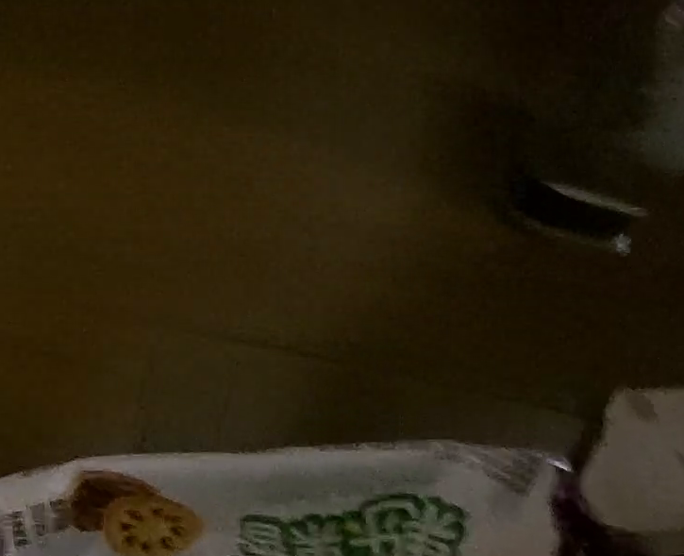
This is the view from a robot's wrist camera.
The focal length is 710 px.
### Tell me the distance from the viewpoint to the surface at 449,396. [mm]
192mm

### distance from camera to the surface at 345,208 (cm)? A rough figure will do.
20cm

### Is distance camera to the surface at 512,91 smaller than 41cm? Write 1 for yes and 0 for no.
1

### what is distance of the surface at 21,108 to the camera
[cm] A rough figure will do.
21cm

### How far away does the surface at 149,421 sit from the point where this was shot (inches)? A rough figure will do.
8in

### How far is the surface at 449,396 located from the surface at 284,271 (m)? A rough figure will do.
0.06m

